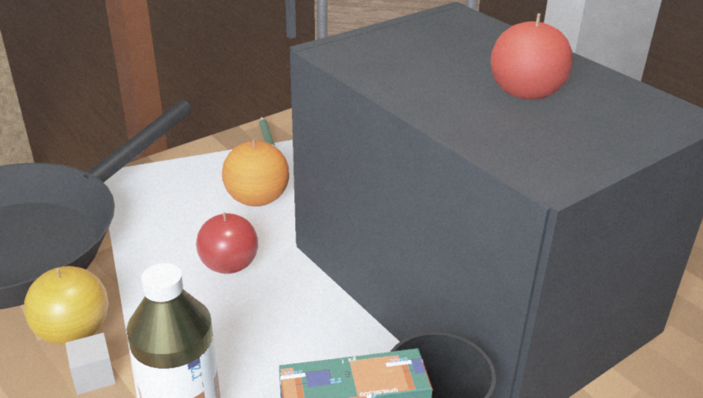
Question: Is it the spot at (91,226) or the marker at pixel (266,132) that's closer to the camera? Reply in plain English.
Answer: I'd say the spot at (91,226).

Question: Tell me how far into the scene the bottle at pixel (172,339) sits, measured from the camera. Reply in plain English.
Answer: Depth: 587 millimeters.

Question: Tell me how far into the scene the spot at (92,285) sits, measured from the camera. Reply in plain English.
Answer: Maybe 733 millimeters.

